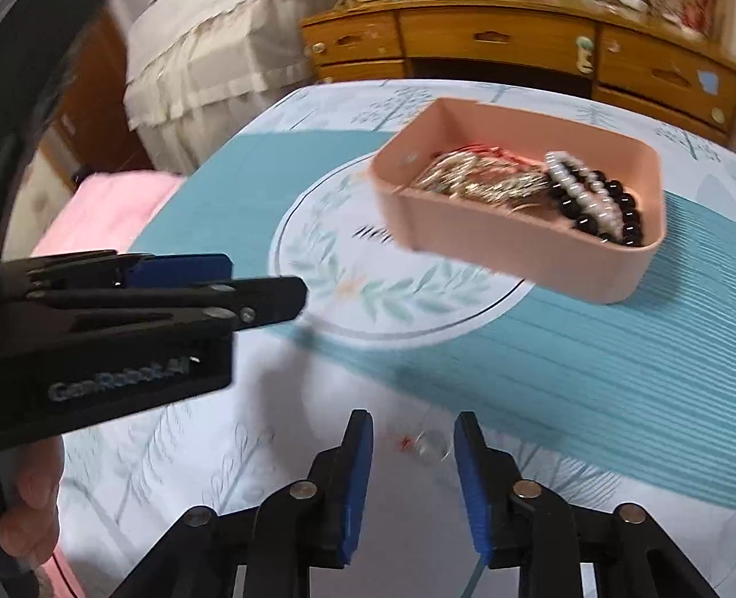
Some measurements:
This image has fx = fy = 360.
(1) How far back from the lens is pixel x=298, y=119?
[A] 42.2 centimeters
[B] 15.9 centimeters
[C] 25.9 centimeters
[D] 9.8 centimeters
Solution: [A] 42.2 centimeters
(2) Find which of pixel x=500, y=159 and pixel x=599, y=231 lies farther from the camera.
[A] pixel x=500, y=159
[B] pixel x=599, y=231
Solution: [A] pixel x=500, y=159
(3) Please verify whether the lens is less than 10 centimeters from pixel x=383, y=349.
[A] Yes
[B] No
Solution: [B] No
